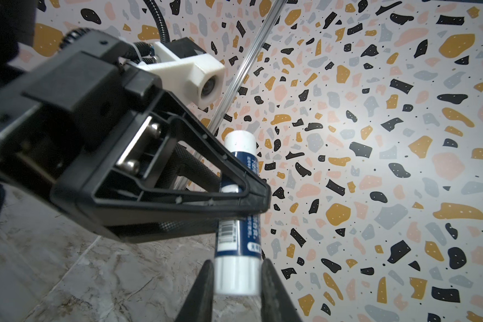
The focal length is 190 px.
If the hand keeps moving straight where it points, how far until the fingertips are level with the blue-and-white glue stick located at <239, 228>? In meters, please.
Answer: 0.008 m
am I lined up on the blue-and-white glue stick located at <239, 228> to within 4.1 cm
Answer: yes
